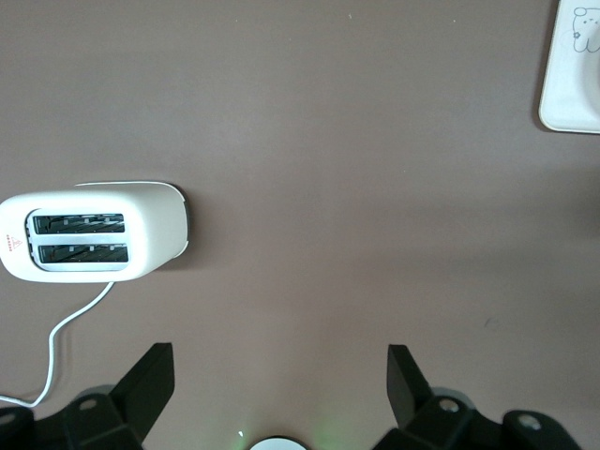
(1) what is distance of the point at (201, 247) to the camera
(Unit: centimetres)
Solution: Around 65.3 centimetres.
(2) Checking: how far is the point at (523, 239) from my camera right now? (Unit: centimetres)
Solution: Around 62.6 centimetres.
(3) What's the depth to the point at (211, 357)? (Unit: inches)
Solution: Around 27.2 inches.
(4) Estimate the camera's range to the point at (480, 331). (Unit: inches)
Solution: Around 25.9 inches.
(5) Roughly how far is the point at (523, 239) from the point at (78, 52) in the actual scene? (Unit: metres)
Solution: Around 0.820 metres.
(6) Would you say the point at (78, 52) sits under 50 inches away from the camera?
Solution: Yep.
